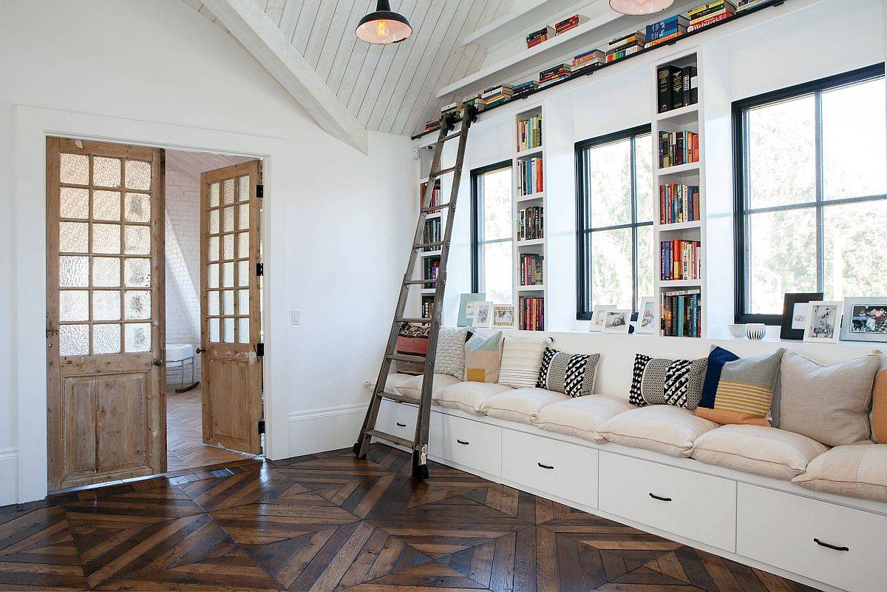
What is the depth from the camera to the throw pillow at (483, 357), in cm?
460.9
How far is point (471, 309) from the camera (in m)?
5.324
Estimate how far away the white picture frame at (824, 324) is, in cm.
310.9
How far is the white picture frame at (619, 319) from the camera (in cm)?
416.4
